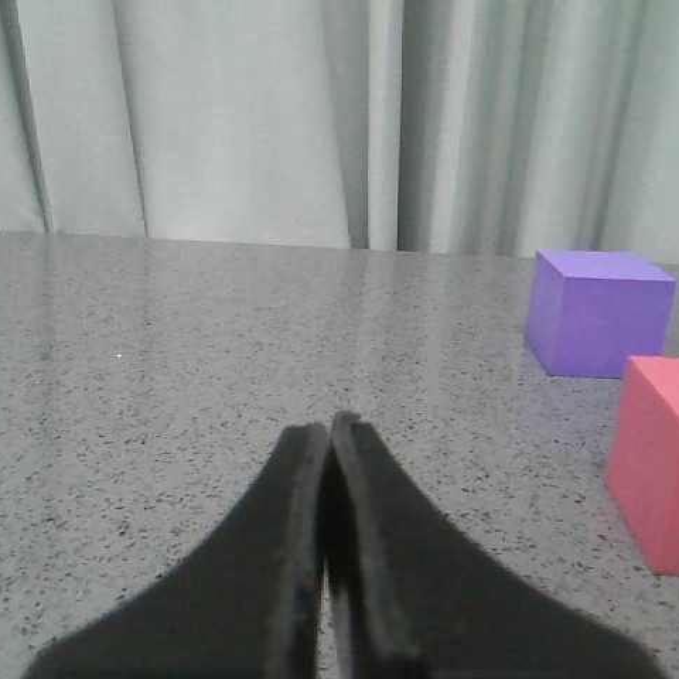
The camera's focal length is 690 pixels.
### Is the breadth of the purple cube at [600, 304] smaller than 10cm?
Yes.

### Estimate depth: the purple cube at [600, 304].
~38.3cm.

